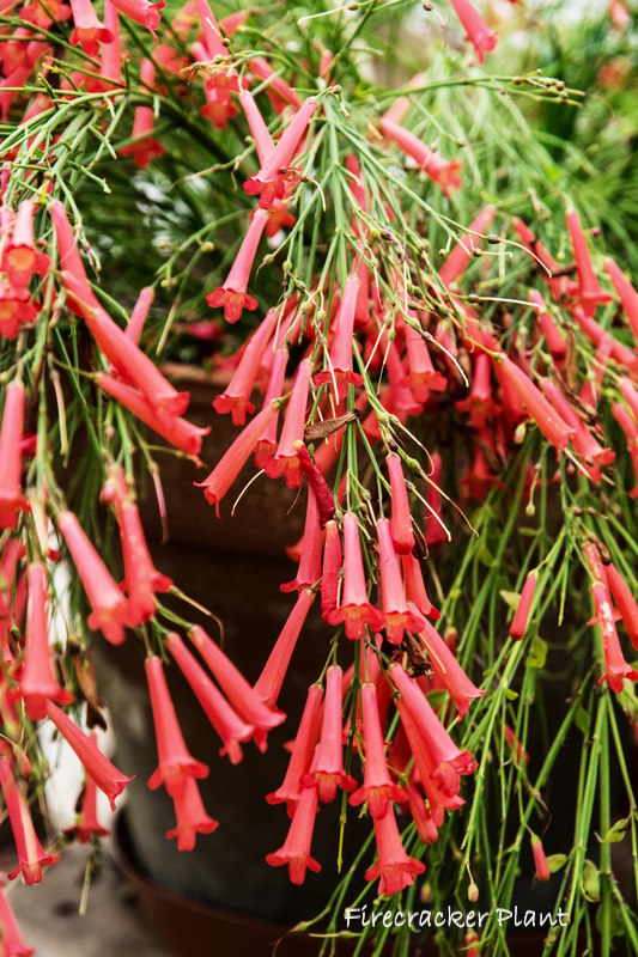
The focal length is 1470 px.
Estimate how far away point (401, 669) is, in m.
0.284
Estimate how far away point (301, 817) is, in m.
0.288
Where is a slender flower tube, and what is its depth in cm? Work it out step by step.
Pixel: (38, 651)
Opposite edges: (34, 564), (41, 719)
Size in pixels = √((41 - 34)² + (719 - 564)²) = 155 px
True size ≈ 2.6 cm
Distance from the camera = focal length · true size / size in pixels = 1470 · 2.6 / 155 = 24.7 cm
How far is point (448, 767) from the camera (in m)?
0.275
